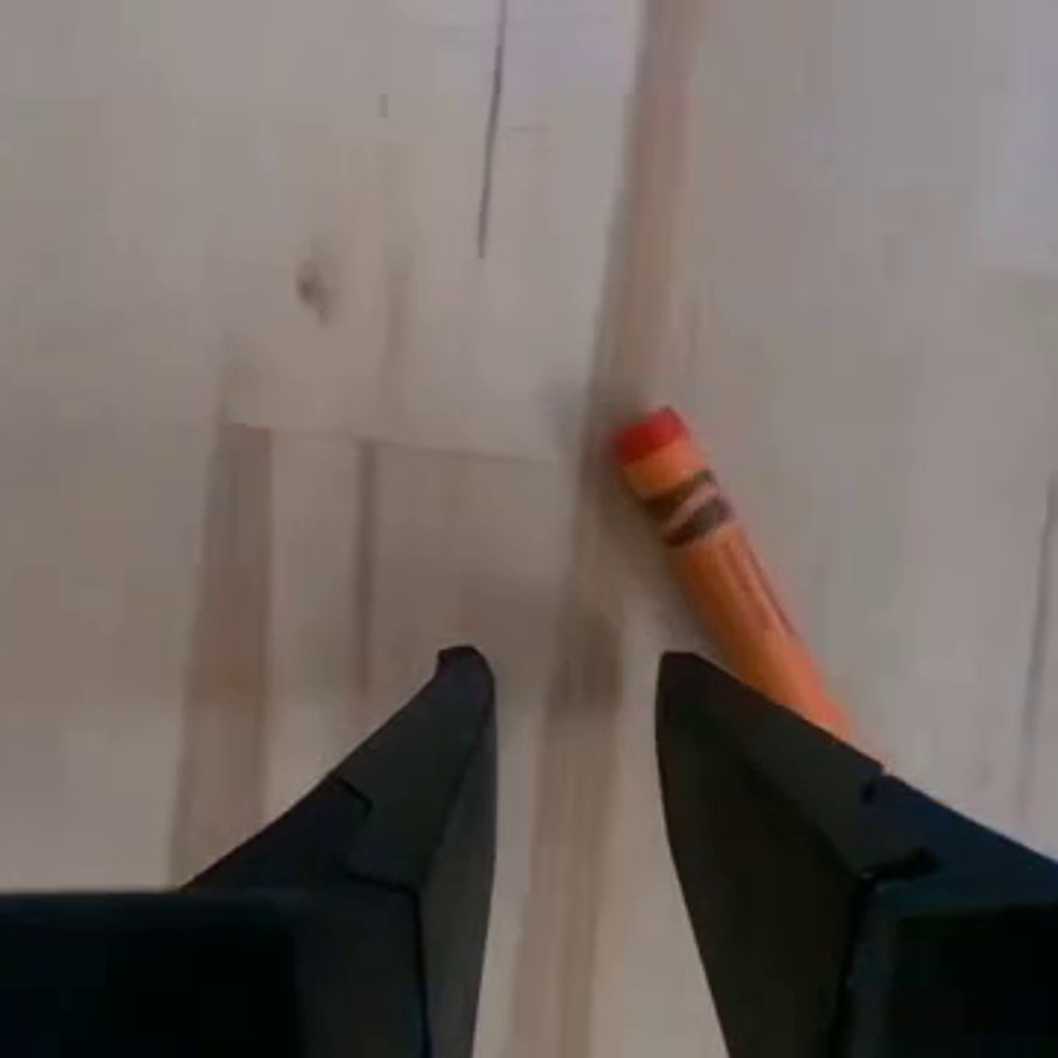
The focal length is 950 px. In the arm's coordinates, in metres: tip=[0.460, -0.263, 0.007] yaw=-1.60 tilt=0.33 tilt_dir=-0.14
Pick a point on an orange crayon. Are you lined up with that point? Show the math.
Orange crayon: pixel (724, 574)
Where the gripper would land: (590, 684)
Error right in the picture ~ 0.015 m
Error up in the picture ~ 0.013 m
Picture right, in the arm's axes = (cos(yaw), sin(yaw)) = (cos(-1.60), sin(-1.60)) = (-0.029, -1.000)
Picture up, in the arm's axes = (-sin(yaw), cos(yaw)) = (1.000, -0.029)
Move = error right * picture right + error up * picture up = 0.015 * (-0.029, -1.000) + 0.013 * (1.000, -0.029) = (0.013, -0.015) m
Target = tip + move = (0.460, -0.263) + (0.013, -0.015) = (0.473, -0.278) m
Length of the move = sqrt(0.013**2 + (-0.015)**2) = 0.01985 m
Lined up (within 0.02 m)? 0.01985 < 0.02, so yes
